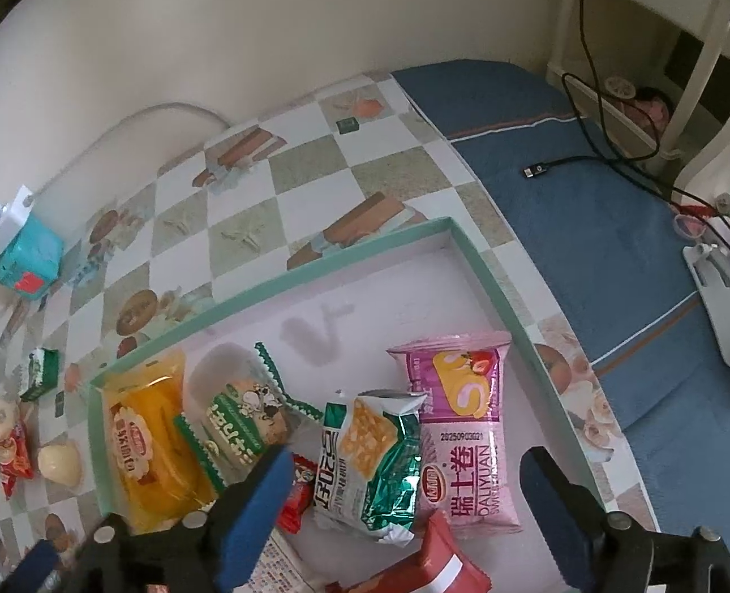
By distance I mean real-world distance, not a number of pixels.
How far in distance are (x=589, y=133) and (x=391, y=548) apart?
405mm

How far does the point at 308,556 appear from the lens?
152 mm

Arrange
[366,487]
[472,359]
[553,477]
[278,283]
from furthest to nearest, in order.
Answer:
[278,283] > [472,359] > [366,487] > [553,477]

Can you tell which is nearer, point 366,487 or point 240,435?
point 366,487

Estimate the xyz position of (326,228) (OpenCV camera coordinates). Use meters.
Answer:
(-0.029, -0.050, 0.255)

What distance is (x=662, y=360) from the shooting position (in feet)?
0.563

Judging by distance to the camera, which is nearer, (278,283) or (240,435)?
(240,435)

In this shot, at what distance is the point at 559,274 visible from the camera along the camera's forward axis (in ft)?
0.696

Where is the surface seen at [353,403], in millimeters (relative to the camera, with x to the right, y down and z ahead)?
(-5, 48, 153)

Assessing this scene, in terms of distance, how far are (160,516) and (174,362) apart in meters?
0.094

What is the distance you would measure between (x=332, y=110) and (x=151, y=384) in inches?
11.98

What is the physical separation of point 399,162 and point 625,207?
0.200m

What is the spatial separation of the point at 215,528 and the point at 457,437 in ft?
0.360

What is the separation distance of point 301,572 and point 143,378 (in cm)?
14.3

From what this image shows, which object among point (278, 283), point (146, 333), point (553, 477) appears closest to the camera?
point (553, 477)

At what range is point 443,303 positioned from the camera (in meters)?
0.211

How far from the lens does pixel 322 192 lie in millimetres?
275

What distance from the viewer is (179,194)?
0.316 metres

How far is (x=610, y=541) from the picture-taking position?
4.5cm

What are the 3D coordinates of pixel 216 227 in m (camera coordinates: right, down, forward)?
(-0.129, -0.063, 0.280)

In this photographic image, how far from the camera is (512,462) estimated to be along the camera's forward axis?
160mm

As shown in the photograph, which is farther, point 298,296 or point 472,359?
point 298,296

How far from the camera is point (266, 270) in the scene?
246mm
